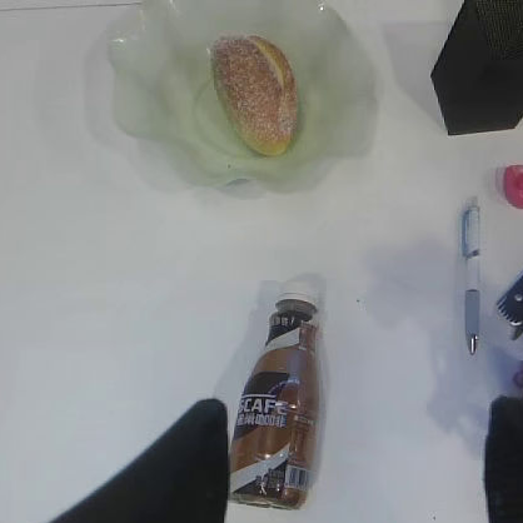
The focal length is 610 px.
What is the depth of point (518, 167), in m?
0.577
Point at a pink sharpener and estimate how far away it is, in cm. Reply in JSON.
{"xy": [522, 187], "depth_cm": 56.9}
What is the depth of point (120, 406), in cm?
45.8
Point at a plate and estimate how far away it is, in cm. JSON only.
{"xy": [148, 75], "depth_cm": 52.6}
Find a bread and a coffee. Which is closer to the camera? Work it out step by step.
Bread: pixel (253, 94), depth ≈ 50.1 cm
Coffee: pixel (278, 419), depth ≈ 41.8 cm
Depths: 41.8 < 50.1
Closer: coffee
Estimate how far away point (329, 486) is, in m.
0.465
